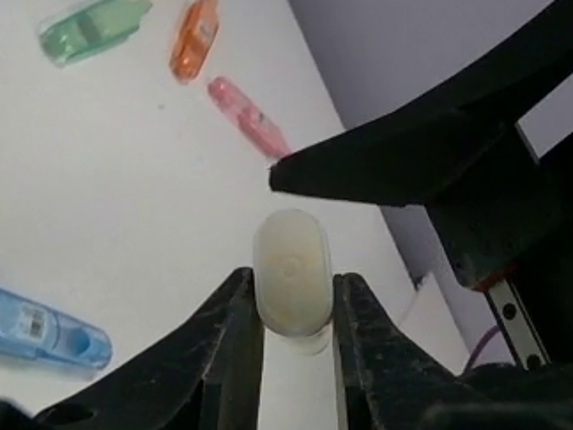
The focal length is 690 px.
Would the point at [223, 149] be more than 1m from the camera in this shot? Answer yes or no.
no
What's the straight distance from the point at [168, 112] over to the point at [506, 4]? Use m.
approximately 0.417m
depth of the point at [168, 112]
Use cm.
approximately 47.5cm
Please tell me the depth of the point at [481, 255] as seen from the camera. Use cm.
approximately 24.2cm
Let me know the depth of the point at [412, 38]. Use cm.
approximately 75.8cm
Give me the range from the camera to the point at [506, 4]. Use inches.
approximately 27.9in
